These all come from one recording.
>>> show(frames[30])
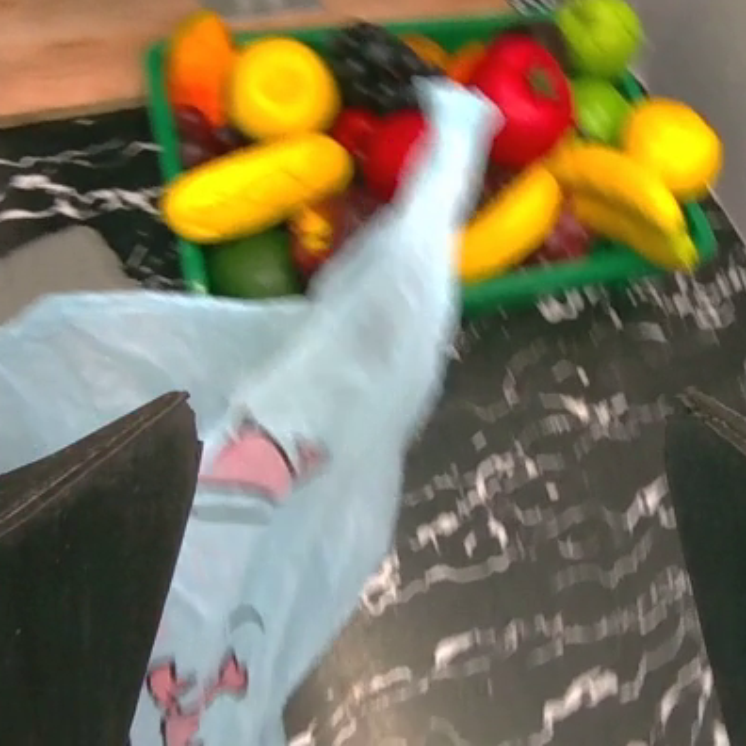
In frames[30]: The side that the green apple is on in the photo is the right.
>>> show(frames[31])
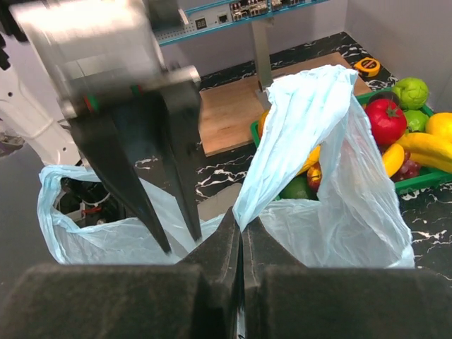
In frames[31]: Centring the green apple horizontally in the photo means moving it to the left.
